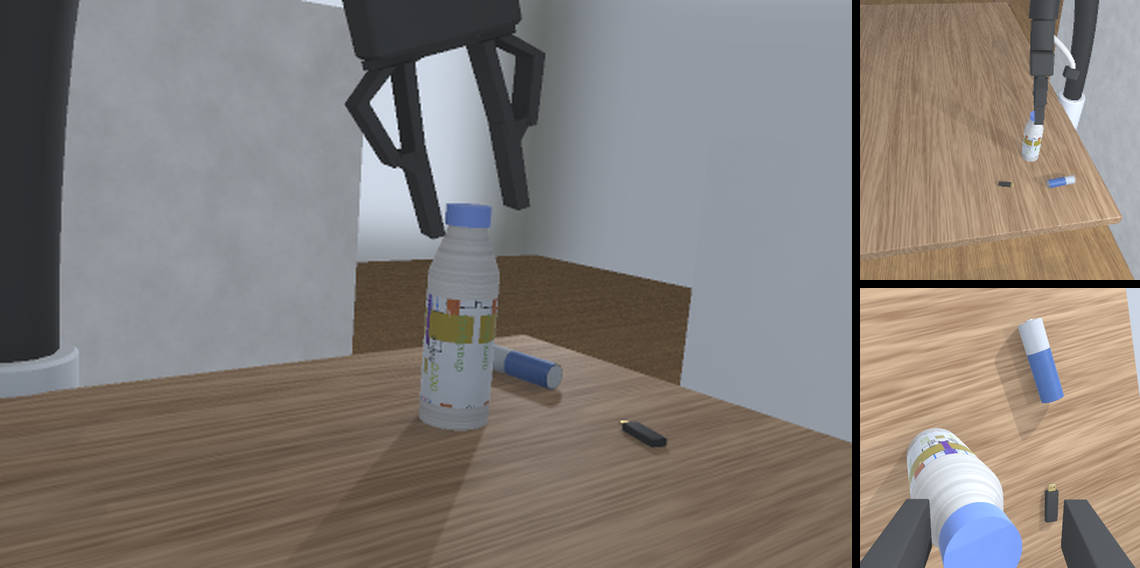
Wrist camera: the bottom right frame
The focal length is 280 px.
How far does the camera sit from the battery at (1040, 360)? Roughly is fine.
roughly 9 inches
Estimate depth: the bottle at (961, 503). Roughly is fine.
roughly 5 inches
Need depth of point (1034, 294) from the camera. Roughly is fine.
roughly 10 inches
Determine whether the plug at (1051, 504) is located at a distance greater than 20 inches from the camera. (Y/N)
N
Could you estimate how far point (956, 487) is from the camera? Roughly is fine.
roughly 5 inches
